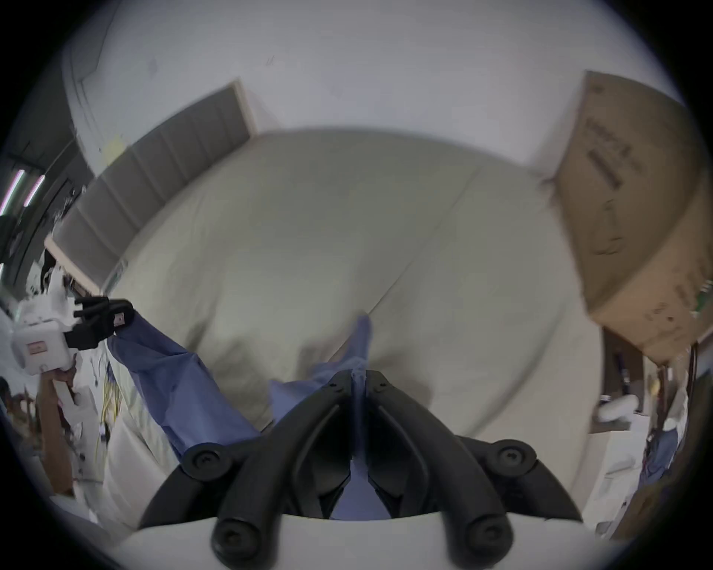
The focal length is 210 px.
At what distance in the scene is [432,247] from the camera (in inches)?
15.04

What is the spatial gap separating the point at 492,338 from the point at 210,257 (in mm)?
601

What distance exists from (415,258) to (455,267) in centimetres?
7.5

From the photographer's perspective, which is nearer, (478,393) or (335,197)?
(478,393)

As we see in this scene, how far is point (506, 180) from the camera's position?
516mm

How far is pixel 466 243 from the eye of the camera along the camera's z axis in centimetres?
38.2

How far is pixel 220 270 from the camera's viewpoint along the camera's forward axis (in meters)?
0.40

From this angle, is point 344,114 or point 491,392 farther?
point 344,114

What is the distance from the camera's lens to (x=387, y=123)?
695 mm

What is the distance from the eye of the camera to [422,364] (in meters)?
0.27

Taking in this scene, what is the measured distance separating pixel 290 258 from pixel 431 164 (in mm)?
515

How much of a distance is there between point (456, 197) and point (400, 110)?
494 mm

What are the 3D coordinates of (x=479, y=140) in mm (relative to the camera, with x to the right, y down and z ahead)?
(463, -543, 583)

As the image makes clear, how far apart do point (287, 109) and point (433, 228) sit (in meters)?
0.99

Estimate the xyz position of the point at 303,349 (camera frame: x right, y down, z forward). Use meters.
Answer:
(-0.078, 0.095, 0.300)

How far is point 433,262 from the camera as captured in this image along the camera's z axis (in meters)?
0.36

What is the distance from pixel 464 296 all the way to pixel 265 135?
1.30 metres

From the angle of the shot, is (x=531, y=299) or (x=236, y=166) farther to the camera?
(x=236, y=166)

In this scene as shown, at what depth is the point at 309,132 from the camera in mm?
854

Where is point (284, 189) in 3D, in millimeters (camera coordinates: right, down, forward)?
(-206, -276, 546)

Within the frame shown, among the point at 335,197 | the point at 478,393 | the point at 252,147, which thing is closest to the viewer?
the point at 478,393

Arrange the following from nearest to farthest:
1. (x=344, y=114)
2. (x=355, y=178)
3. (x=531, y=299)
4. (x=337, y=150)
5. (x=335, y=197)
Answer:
(x=531, y=299)
(x=335, y=197)
(x=355, y=178)
(x=337, y=150)
(x=344, y=114)

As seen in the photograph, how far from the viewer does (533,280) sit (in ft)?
1.06
